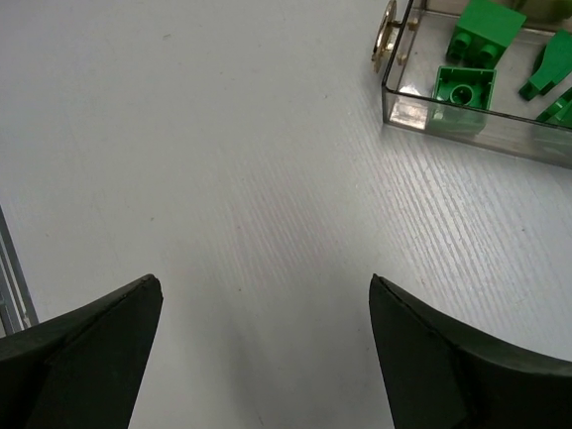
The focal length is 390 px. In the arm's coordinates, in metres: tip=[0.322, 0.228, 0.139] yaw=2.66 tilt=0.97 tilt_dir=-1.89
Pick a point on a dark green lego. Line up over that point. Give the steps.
Dark green lego: pixel (486, 28)
Where the gripper would land: (312, 277)
Gap right in the picture ≈ 0.104 m
Gap up in the picture ≈ 0.142 m
Picture right, in the arm's axes = (cos(yaw), sin(yaw)) = (cos(2.66), sin(2.66)) = (-0.886, 0.463)
Picture up, in the arm's axes = (-sin(yaw), cos(yaw)) = (-0.463, -0.886)
Move = gap right × picture right + gap up × picture up = 0.104 × (-0.886, 0.463) + 0.142 × (-0.463, -0.886) = (-0.158, -0.078) m
Goal = tip + move = (0.322, 0.228) + (-0.158, -0.078) = (0.164, 0.150) m
Length of the move = √((-0.158)² + (-0.078)²) = 0.176 m
Already lined up (within 0.02 m)? 0.176 ≥ 0.02, so no
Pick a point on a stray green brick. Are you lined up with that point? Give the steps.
Stray green brick: pixel (460, 86)
Where the gripper would land: (312, 277)
Gap right in the picture ≈ 0.092 m
Gap up in the picture ≈ 0.115 m
Picture right, in the arm's axes = (cos(yaw), sin(yaw)) = (cos(2.66), sin(2.66)) = (-0.886, 0.463)
Picture up, in the arm's axes = (-sin(yaw), cos(yaw)) = (-0.463, -0.886)
Move = gap right × picture right + gap up × picture up = 0.092 × (-0.886, 0.463) + 0.115 × (-0.463, -0.886) = (-0.135, -0.059) m
Goal = tip + move = (0.322, 0.228) + (-0.135, -0.059) = (0.187, 0.169) m
Length of the move = √((-0.135)² + (-0.059)²) = 0.147 m
Lined up (within 0.02 m)? 0.147 ≥ 0.02, so no
